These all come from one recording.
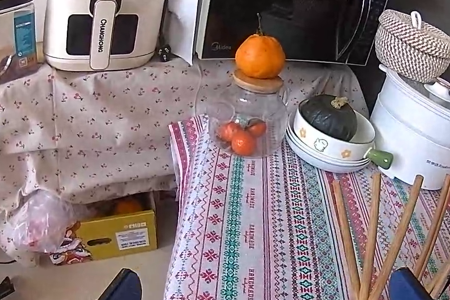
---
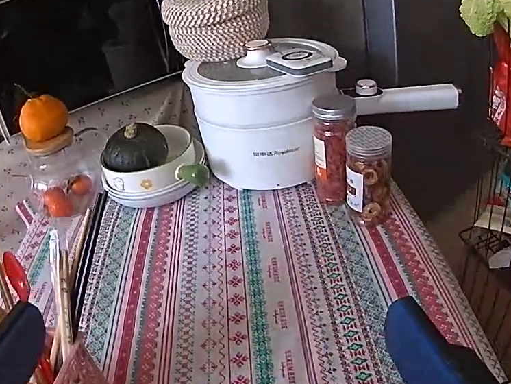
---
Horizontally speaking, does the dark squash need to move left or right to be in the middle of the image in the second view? right
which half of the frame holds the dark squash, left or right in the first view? right
